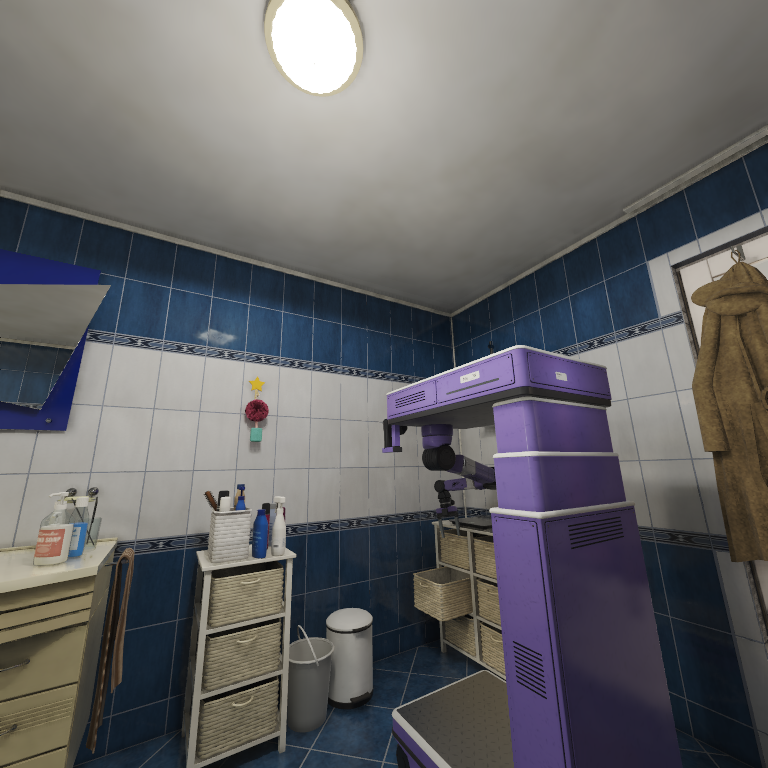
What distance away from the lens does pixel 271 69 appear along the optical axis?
44.22 inches

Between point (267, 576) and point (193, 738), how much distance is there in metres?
0.54

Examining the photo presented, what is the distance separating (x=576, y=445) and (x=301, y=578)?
1587mm

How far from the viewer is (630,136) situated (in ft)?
4.53

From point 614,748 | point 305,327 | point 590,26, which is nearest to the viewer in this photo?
point 614,748

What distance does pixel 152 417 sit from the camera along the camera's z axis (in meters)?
1.69

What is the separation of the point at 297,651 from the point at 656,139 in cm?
276.4

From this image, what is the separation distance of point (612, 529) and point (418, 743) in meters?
0.97

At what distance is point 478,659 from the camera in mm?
1844

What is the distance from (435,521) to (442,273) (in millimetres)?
1709

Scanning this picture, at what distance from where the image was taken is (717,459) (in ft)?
4.42

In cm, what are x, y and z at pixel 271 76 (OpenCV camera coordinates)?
(-37.3, -102.0, 114.3)

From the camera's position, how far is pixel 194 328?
1874mm

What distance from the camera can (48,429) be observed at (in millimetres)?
1470

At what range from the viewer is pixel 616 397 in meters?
1.77

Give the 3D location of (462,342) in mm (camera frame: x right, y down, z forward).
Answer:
(636, -336, 2793)

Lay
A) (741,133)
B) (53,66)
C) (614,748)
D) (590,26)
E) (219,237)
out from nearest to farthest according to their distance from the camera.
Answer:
(614,748)
(590,26)
(53,66)
(741,133)
(219,237)

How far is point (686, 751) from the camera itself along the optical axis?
1.32m

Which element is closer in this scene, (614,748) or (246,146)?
(614,748)

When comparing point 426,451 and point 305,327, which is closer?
point 426,451

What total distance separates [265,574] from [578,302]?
2141mm

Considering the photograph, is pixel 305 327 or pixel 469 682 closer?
pixel 469 682

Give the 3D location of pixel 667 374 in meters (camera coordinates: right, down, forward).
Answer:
(1.310, -0.044, 1.593)
